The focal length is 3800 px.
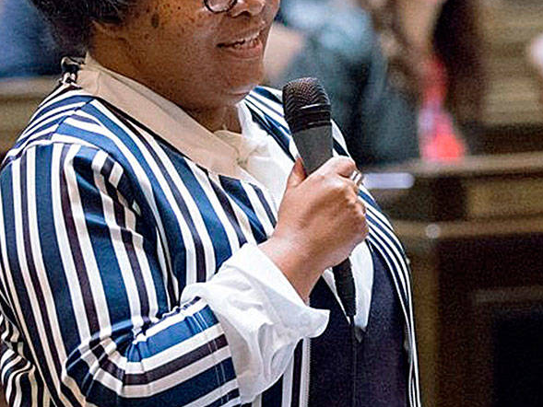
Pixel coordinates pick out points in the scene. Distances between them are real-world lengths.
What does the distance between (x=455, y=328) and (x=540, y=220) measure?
13.4 inches

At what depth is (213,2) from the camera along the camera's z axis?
332cm

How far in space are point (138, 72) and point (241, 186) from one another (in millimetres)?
141

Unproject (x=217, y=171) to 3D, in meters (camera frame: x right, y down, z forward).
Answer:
(-0.05, -0.03, 3.35)

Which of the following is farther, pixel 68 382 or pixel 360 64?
pixel 360 64

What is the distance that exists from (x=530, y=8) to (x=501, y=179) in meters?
5.02

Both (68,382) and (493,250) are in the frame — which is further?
(493,250)

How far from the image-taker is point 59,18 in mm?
3442

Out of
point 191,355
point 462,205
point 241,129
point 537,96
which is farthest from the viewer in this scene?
point 537,96

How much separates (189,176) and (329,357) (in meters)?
0.20

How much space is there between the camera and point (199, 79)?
3354 millimetres

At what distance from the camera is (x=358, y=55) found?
727 centimetres

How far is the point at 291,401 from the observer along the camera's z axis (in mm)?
3237

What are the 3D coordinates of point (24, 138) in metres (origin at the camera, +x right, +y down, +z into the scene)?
(-0.21, -0.06, 3.29)

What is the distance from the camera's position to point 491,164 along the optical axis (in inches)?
275

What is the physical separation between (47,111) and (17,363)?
23 cm

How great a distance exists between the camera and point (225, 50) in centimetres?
335

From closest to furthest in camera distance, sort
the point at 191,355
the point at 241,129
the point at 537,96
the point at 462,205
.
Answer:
the point at 191,355
the point at 241,129
the point at 462,205
the point at 537,96

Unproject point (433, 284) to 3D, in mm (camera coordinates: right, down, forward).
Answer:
(293, 146, 6863)

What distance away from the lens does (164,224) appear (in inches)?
126

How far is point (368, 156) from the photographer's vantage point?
24.0ft

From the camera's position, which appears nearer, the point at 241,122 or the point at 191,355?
the point at 191,355

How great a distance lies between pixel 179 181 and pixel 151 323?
23 cm
